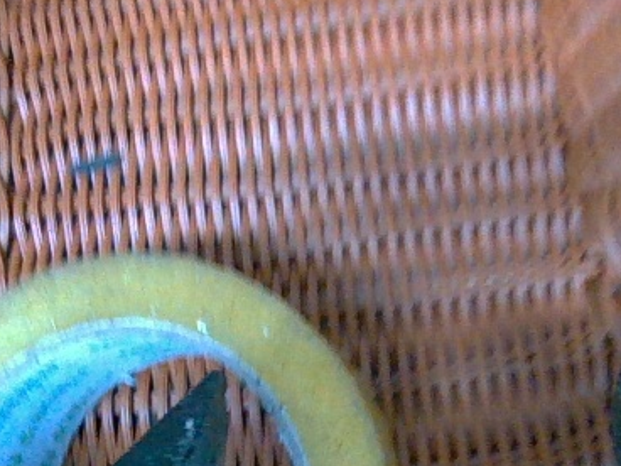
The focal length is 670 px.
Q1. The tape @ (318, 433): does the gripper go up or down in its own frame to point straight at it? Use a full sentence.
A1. For pointing at the tape @ (318, 433), the required vertical shift in the gripper frame is down.

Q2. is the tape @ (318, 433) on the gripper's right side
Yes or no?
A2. no

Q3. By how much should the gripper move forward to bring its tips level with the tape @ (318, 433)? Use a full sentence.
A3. Counting only the direction the gripper points, the tape @ (318, 433) is ahead of the jaw tips by 1.3 centimetres.

